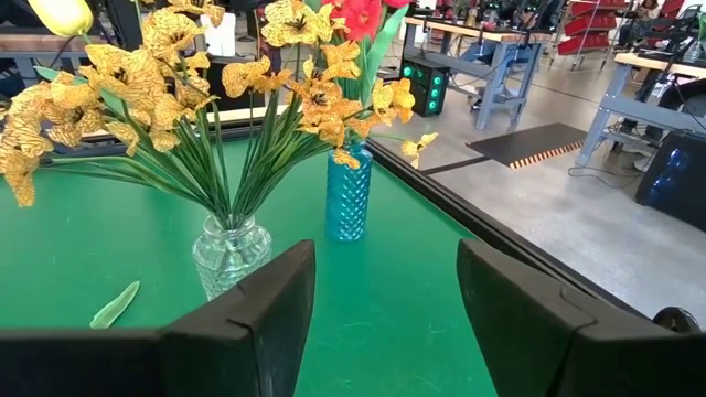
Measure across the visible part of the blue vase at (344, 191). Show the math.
Real span ≈ 5.3 cm
Edge pixels: (326, 190), (368, 193)
Span in the image = √((368 - 326)² + (193 - 190)²) = 42 px
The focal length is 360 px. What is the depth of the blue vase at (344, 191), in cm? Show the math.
Depth = focal length × real span / span in the image = 360 × 5.3 / 42 = 45.4 cm
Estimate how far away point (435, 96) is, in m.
3.785
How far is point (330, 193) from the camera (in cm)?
46.3
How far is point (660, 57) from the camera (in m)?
2.618
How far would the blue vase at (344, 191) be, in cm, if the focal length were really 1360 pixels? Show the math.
Depth = focal length × real span / span in the image = 1360 × 5.3 / 42 = 171.6 cm
